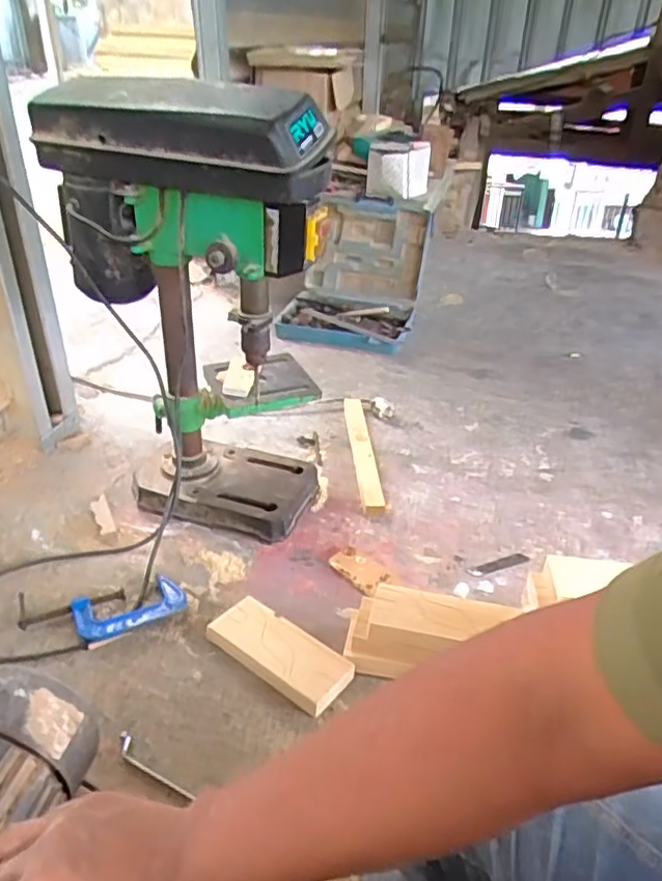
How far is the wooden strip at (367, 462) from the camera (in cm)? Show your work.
Edge pixels: (352, 398), (375, 513)
Real span ≈ 21.7 cm
Apparent span = √((375 − 352)² + (513 − 398)²) = 117 px
Focal length ≈ 650 px
Depth = focal length × real span / apparent span = 650 × 21.7 / 117 = 120.6 cm
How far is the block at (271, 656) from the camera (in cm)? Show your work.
Edge pixels: (223, 612), (338, 698)
Real span ≈ 17.5 cm
Apparent span = √((338 − 223)² + (698 − 612)²) = 144 px
Depth = focal length × real span / apparent span = 650 × 17.5 / 144 = 79.0 cm
